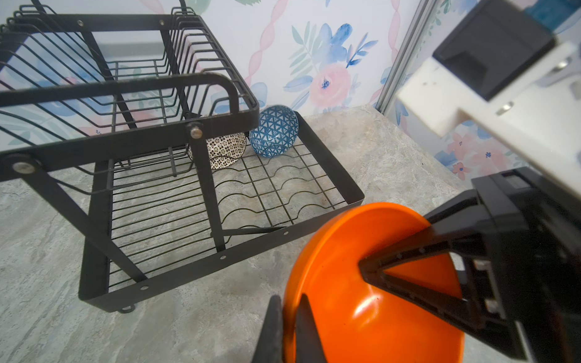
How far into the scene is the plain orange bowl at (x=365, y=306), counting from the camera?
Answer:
About 144mm
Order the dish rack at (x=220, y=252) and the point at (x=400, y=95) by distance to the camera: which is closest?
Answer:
The point at (x=400, y=95)
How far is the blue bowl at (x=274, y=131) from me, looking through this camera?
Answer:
About 509mm
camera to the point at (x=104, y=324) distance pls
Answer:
About 267mm
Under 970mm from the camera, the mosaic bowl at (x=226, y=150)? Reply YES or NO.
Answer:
YES
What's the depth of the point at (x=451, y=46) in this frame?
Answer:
About 91mm
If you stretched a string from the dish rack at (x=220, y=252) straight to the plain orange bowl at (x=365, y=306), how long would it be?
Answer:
About 196mm
